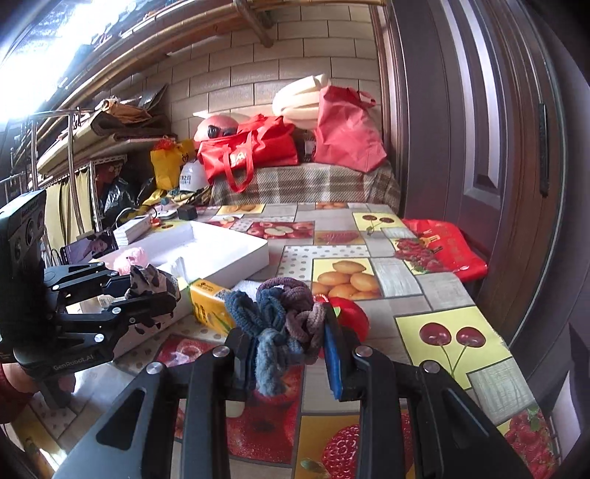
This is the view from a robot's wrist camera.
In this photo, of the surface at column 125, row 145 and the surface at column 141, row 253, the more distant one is the surface at column 125, row 145.
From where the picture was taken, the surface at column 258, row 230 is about 21.1 inches away.
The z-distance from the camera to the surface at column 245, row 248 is 15.2 inches.
